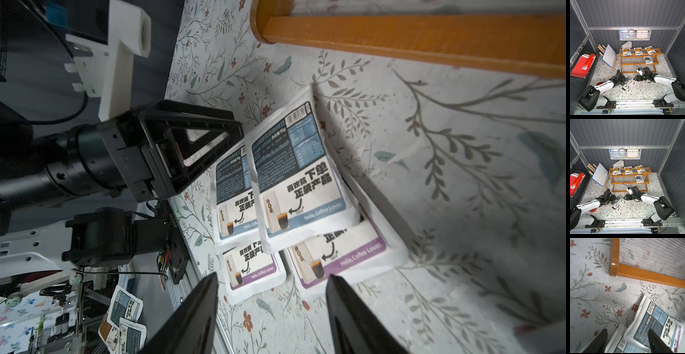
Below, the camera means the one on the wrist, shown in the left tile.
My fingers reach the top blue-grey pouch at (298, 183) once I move 1.9 cm to the right, 0.6 cm up and 8.4 cm forward.
